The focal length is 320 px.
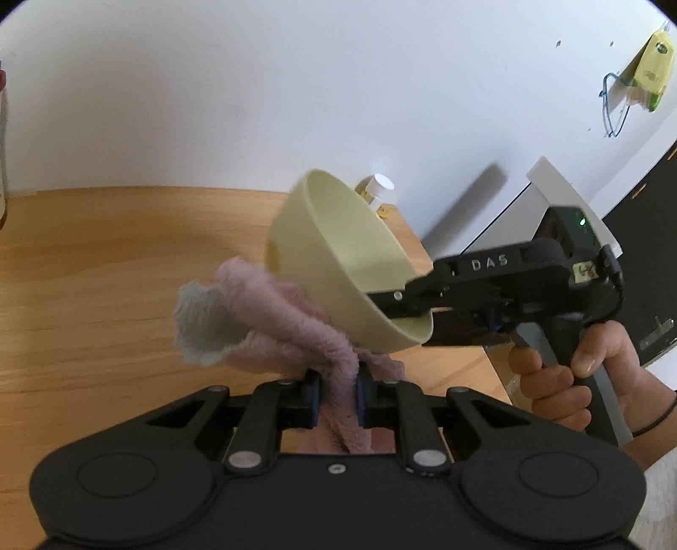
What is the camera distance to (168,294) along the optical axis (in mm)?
283

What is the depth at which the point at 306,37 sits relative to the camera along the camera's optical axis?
252mm

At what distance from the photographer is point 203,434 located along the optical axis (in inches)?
2.81

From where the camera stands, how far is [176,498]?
0.045m

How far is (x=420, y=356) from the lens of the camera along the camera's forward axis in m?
0.425

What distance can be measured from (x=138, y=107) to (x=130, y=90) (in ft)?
0.076

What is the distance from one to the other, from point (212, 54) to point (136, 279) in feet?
0.764

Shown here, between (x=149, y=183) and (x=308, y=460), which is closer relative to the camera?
(x=308, y=460)

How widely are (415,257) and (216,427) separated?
0.515 m

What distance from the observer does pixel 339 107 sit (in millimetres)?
356

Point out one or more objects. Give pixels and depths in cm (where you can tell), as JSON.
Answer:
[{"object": "pale yellow-green bowl", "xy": [330, 253]}, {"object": "white-capped bottle", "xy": [378, 188], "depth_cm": 48.9}, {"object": "wooden table", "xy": [105, 275], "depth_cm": 25.2}]

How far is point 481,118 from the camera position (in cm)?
47.1

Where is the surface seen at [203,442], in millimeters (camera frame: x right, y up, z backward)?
(-34, -36, -71)

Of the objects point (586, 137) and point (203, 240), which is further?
point (586, 137)

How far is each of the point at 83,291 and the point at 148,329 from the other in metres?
0.079

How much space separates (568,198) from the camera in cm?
51.7

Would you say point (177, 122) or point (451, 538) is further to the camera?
point (177, 122)

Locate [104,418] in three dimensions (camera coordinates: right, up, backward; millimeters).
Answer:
(-186, -93, -191)
